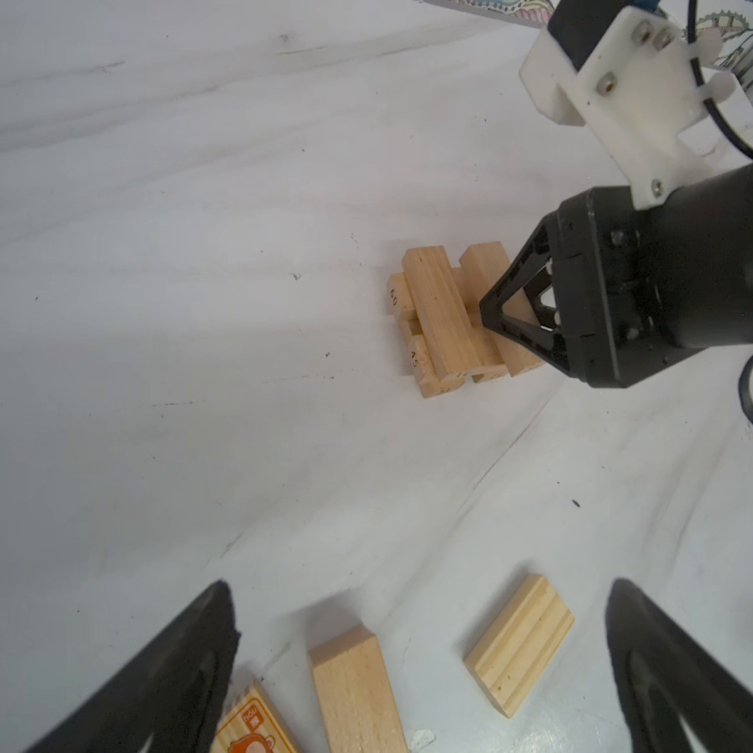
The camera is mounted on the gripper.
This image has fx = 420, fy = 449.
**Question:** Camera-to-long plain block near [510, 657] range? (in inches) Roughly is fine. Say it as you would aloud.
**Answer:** Nine inches

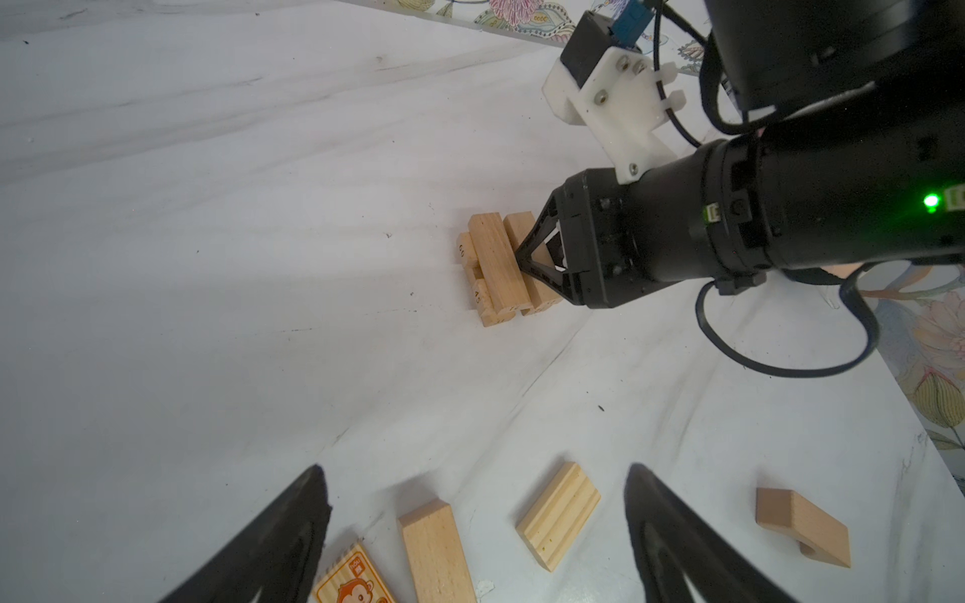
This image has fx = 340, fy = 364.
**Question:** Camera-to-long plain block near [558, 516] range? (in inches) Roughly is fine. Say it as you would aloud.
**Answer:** Nine inches

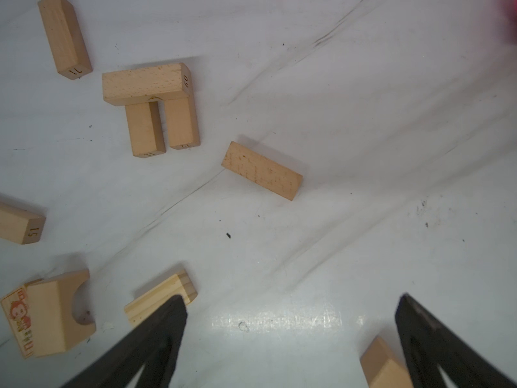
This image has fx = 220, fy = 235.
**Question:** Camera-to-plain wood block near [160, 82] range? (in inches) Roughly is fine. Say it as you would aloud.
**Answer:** Eight inches

